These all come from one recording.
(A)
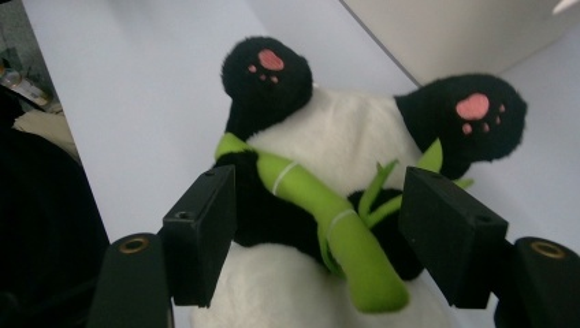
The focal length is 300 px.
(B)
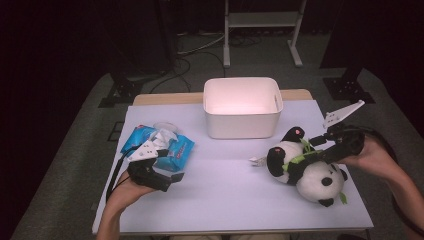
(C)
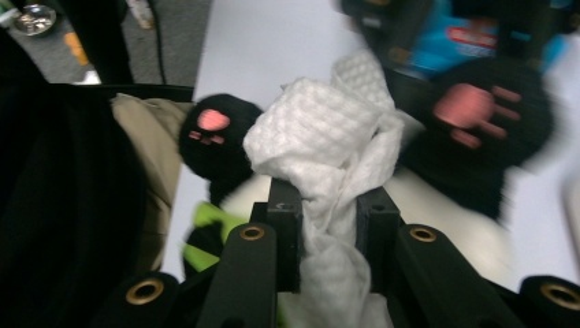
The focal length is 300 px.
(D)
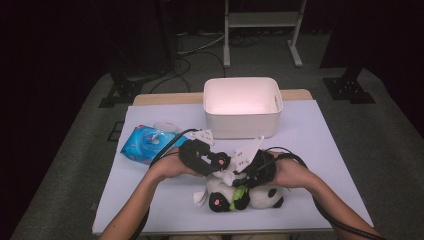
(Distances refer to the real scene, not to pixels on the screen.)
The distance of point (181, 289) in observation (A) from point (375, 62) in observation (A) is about two hundred seventy-four millimetres.
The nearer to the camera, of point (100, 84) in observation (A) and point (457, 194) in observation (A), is point (457, 194) in observation (A).
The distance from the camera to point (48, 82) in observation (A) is one thousand one hundred eighty-three millimetres.
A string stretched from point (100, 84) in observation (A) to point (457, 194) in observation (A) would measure three hundred fifty-one millimetres.
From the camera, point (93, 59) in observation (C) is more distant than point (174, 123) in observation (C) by eighty-five millimetres.
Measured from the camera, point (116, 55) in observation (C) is four hundred forty-five millimetres away.
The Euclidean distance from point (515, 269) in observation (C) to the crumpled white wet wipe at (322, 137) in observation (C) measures two hundred twenty-nine millimetres.
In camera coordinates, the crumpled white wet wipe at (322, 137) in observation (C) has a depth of eighty-five millimetres.
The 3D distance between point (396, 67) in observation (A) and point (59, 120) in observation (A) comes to four hundred fifty millimetres.
